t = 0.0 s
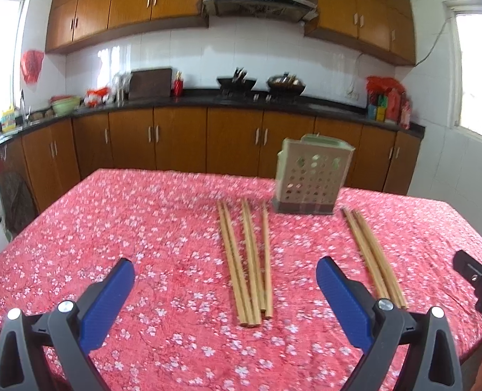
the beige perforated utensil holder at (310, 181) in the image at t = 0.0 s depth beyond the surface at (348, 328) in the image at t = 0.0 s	33 centimetres
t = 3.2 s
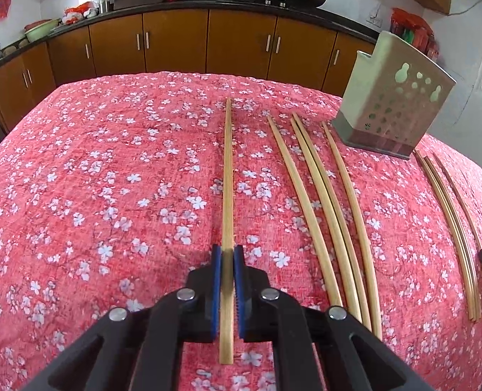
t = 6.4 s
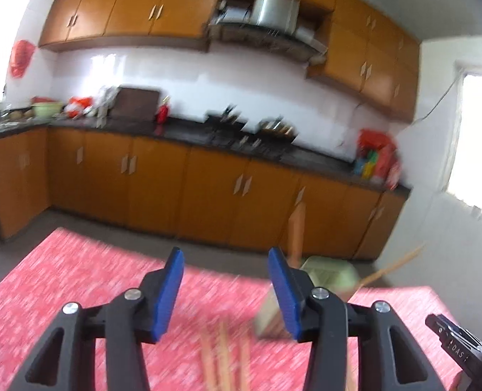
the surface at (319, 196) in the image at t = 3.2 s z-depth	17 centimetres
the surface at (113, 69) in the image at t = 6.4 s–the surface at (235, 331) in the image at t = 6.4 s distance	220 centimetres
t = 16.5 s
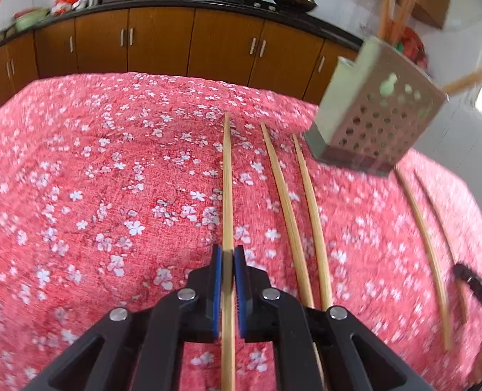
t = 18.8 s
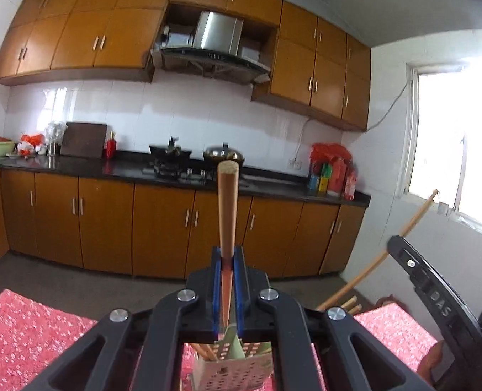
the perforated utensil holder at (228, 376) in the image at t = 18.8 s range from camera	25 centimetres
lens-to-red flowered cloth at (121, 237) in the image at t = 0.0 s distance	31 centimetres
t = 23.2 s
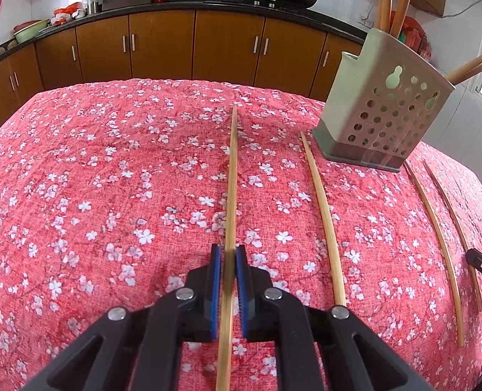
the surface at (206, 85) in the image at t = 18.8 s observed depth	173 centimetres
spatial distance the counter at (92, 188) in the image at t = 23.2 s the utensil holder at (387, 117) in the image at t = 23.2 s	28 centimetres
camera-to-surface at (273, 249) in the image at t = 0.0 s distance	33 centimetres
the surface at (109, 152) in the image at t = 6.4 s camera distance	126 centimetres
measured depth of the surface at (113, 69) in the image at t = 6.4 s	154 centimetres
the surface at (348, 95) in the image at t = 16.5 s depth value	17 centimetres
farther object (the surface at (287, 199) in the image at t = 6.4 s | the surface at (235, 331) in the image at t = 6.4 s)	the surface at (287, 199) in the image at t = 6.4 s
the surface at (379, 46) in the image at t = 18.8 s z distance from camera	160 centimetres
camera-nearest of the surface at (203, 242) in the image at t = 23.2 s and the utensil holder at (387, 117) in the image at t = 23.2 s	the surface at (203, 242) in the image at t = 23.2 s
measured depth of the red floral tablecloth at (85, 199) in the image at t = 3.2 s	14 centimetres
